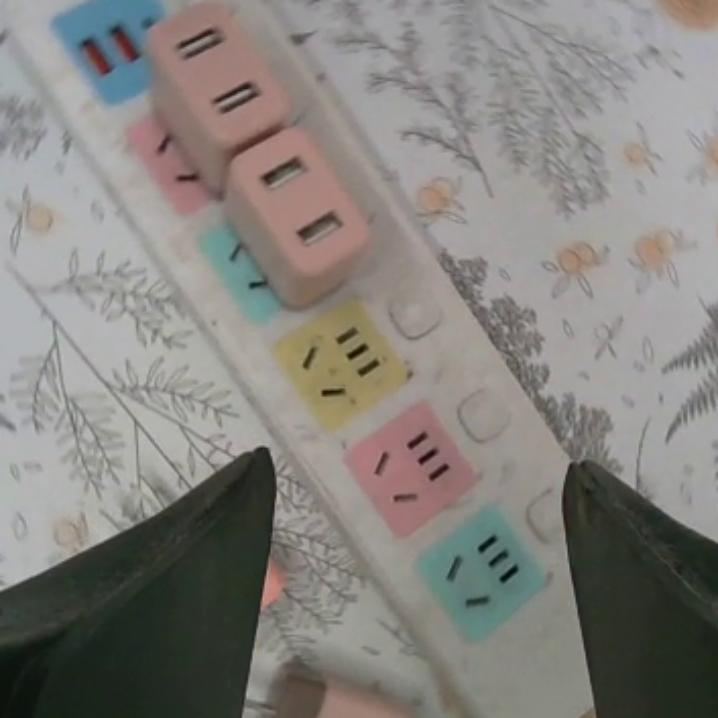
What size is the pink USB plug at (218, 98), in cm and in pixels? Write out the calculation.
Real size ≈ 4.2 cm
Endpoints: (165, 18), (250, 145)
Size in pixels = sqrt((250 - 165)^2 + (145 - 18)^2) = 153 px
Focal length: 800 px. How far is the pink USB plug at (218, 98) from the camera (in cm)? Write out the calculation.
Distance from the camera = focal length * real size / size in pixels = 800 * 4.2 / 153 = 22.0 cm
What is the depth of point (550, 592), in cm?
27.1
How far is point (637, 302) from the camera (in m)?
0.329
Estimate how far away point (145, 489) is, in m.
0.271
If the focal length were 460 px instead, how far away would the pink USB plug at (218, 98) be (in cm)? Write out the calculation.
Distance from the camera = focal length * real size / size in pixels = 460 * 4.2 / 153 = 12.6 cm
